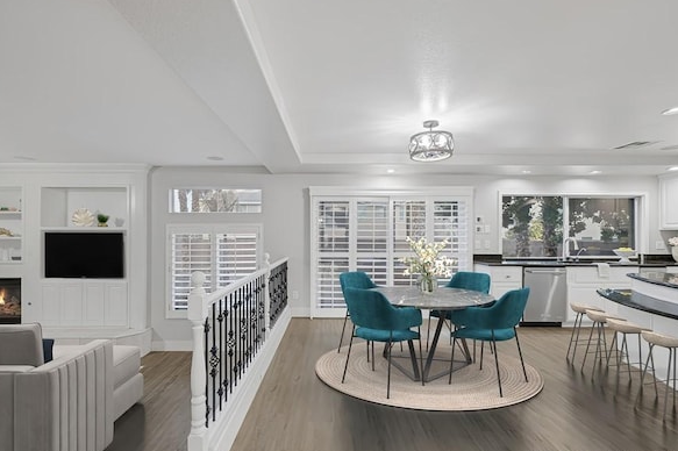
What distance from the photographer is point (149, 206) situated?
18.0ft

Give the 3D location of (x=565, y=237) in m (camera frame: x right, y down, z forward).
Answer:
(3.88, 0.21, 6.18)

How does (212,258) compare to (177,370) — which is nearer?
(177,370)

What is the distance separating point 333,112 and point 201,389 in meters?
2.55

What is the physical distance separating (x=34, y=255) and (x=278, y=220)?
3.61m

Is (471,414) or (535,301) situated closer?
(471,414)

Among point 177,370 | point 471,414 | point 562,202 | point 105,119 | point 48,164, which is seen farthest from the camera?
point 562,202

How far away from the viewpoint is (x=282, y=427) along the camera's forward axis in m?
2.55

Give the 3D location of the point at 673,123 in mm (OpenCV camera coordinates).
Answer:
(3422, -1037, 3744)

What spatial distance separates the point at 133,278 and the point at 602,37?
5.80 metres

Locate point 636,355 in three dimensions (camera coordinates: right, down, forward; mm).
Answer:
(3186, 1392, 3861)

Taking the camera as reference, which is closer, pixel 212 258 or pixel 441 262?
pixel 441 262

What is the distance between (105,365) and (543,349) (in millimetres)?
4638

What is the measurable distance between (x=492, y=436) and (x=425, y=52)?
2611mm

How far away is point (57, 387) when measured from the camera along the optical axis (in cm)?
186

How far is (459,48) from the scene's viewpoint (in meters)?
2.22

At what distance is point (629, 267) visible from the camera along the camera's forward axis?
554 centimetres

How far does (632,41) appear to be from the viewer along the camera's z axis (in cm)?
218

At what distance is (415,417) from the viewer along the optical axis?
2.70 m

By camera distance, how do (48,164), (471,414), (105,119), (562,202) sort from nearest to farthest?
(471,414)
(105,119)
(48,164)
(562,202)

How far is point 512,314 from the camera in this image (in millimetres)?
3112

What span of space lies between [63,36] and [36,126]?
2121mm

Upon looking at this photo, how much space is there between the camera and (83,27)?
188 cm
